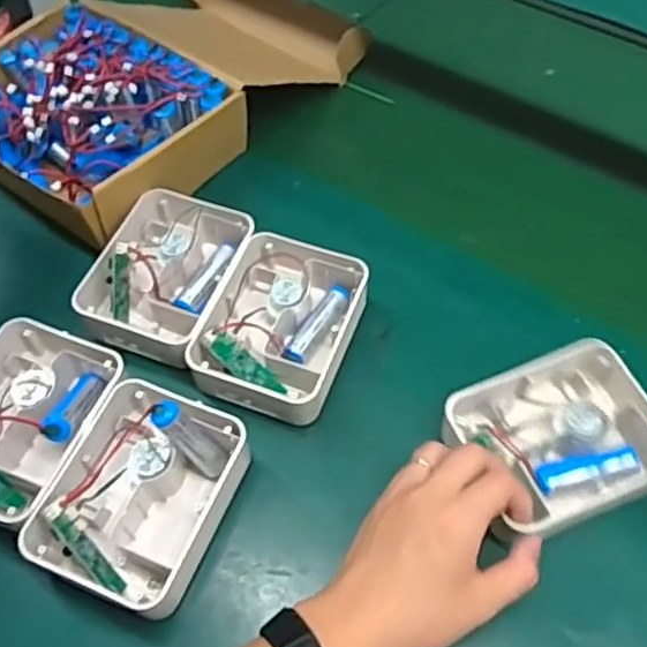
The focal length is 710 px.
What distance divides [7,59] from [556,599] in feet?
2.031

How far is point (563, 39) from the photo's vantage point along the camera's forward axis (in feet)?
2.771

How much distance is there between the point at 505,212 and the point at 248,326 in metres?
0.280

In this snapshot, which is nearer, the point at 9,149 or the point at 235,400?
the point at 235,400

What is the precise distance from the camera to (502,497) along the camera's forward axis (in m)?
0.401

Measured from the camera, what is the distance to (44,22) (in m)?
0.658

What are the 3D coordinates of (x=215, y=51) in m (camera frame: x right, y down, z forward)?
(-0.125, -0.315, 0.825)

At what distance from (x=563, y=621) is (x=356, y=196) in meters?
0.390

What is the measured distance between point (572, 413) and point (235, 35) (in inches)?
23.22

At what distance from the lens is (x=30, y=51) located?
24.78 inches

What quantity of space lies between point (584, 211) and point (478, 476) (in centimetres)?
34.9

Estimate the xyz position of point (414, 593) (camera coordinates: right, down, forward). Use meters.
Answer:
(0.048, 0.143, 0.377)

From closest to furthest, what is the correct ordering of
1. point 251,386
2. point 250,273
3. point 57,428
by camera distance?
1. point 57,428
2. point 251,386
3. point 250,273

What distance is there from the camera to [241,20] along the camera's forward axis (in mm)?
812

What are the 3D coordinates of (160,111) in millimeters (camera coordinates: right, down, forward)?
(-135, -177, 594)

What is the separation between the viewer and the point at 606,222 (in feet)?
2.133

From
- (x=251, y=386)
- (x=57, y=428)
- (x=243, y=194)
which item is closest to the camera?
(x=57, y=428)

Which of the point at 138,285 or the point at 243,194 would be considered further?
the point at 243,194

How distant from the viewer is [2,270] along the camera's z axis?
597 millimetres

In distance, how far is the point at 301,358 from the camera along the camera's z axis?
1.719 ft

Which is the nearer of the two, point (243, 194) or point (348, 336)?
point (348, 336)

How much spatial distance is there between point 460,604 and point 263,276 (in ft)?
0.949

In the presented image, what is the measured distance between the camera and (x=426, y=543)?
0.382m
